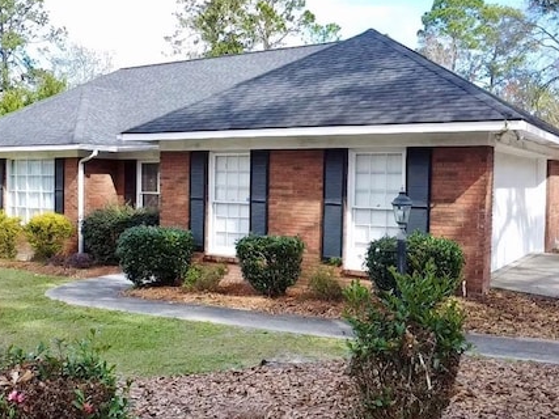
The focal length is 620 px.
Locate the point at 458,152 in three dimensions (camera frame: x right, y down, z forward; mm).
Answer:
(2819, -901, 10010)

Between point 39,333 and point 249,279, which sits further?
point 249,279

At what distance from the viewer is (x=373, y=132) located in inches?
393

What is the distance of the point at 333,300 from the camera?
1019 centimetres

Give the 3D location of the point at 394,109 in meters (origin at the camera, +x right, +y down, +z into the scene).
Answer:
(1.87, -1.63, 10.24)

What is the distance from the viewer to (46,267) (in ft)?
47.1

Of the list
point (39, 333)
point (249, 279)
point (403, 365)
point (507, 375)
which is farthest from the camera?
point (249, 279)

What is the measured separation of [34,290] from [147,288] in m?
2.21

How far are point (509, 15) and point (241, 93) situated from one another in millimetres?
20117

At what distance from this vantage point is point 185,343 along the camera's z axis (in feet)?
25.0

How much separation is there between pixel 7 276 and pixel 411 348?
1164cm

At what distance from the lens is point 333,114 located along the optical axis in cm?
1067

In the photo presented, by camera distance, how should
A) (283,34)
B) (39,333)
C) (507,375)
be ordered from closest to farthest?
(507,375)
(39,333)
(283,34)

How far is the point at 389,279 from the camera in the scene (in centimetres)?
941

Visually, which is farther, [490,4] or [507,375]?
[490,4]

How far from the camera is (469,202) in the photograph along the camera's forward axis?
9.95m

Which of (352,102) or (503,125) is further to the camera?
(352,102)

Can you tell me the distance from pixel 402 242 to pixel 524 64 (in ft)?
87.1

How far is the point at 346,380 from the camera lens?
565 centimetres

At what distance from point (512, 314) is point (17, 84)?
41259mm

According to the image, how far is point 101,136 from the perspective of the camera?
1549 cm

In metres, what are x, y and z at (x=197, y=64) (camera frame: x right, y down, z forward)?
(-2.68, -4.71, 19.98)

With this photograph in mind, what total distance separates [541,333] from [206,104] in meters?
7.77
